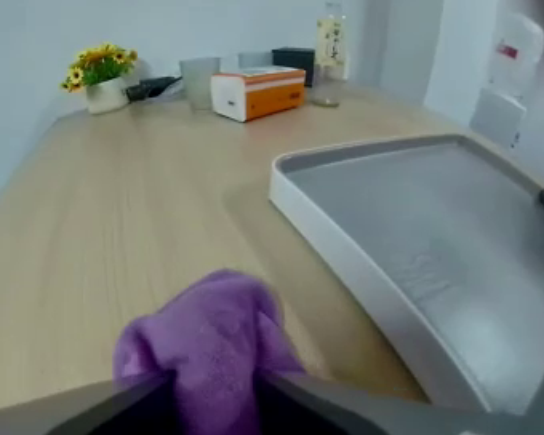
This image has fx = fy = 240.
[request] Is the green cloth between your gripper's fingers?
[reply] There's a cloth there, but it's purple, not green.
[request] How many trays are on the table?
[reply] Just one tray.
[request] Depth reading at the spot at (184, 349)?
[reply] approximately 79 mm
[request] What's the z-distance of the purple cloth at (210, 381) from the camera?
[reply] approximately 70 mm
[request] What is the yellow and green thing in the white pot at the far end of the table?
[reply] It's a bunch of yellow flowers with green leaves.
